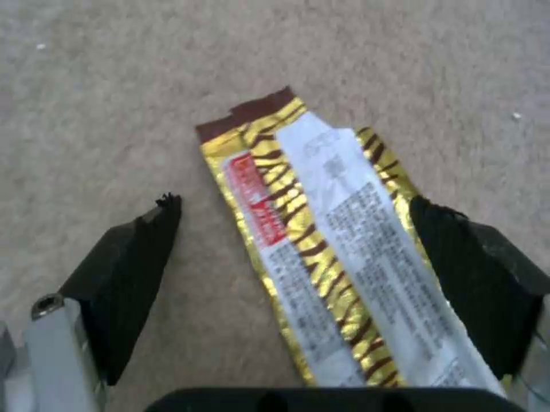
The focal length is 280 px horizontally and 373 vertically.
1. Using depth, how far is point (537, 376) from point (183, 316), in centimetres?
I get 10.7 centimetres.
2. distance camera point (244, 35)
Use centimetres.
It's 15.0 centimetres away.
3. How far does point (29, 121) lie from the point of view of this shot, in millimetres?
118 millimetres from the camera.
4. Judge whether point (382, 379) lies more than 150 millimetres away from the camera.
No
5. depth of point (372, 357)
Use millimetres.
I'd say 109 millimetres.
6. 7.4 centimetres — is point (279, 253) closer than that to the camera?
No
